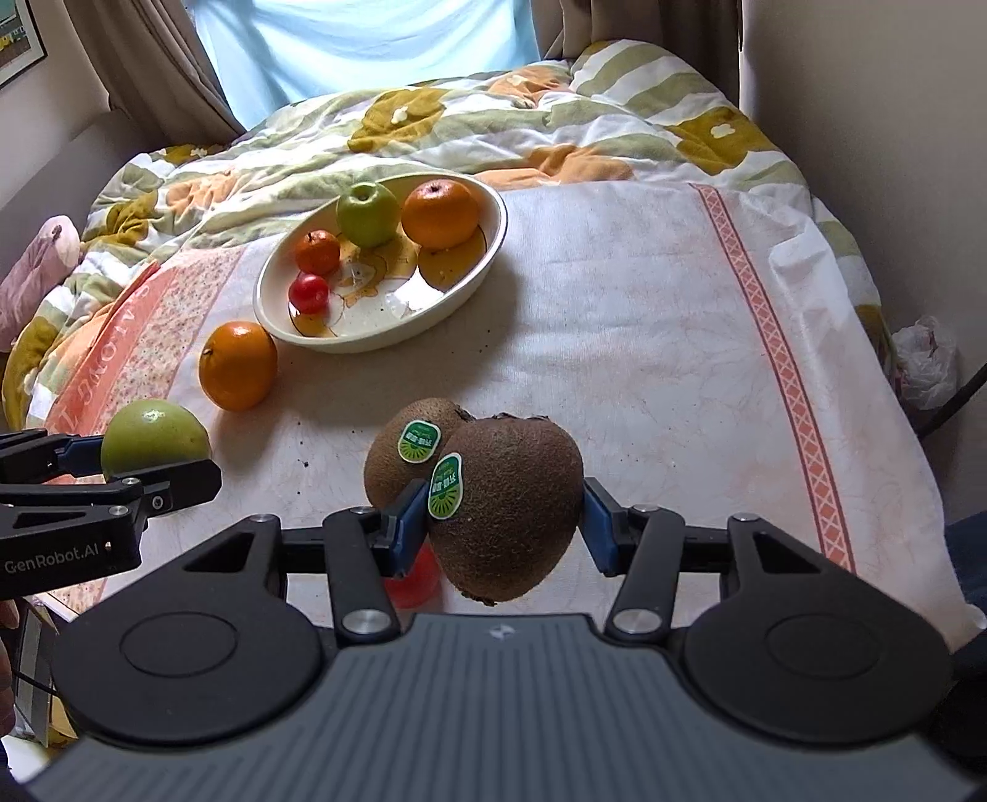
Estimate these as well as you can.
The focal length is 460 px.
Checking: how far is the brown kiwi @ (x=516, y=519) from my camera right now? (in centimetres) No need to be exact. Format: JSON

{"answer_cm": 11}

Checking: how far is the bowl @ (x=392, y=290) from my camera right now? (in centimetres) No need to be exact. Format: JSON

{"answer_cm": 32}

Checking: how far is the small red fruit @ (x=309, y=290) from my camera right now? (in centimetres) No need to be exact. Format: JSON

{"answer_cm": 31}

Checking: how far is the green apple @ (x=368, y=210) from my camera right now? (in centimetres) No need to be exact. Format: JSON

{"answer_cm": 32}

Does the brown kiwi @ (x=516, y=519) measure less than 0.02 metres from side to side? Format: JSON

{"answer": false}

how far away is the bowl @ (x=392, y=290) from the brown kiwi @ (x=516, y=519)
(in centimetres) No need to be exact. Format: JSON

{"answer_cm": 24}

